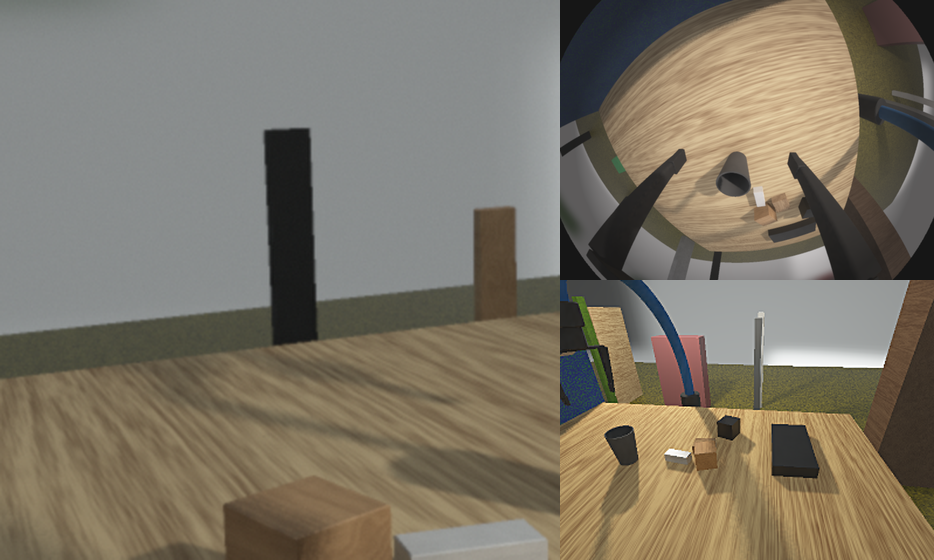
Prompt: Where along the depth axis is the block seen at x=758, y=196, counting from the camera?
[a] 33.2 centimetres
[b] 15.1 centimetres
Response: a

Prompt: Compared with the box seen at x=793, y=230, is the point at x=698, y=239 closer to the camera?
[a] Yes
[b] No
Response: b

Prompt: depth from camera for the cup seen at x=733, y=180
[a] 16.9 centimetres
[b] 10.3 centimetres
[c] 6.3 centimetres
[d] 27.8 centimetres
Response: d

Prompt: Camera distance of the cube seen at x=804, y=209?
[a] 69.1 centimetres
[b] 33.5 centimetres
[c] 142.7 centimetres
Response: b

Prompt: How far away does the point at x=681, y=226 sit from the point where this was shot?
[a] 12.2 centimetres
[b] 99.2 centimetres
[c] 24.5 centimetres
[d] 49.3 centimetres
Response: d

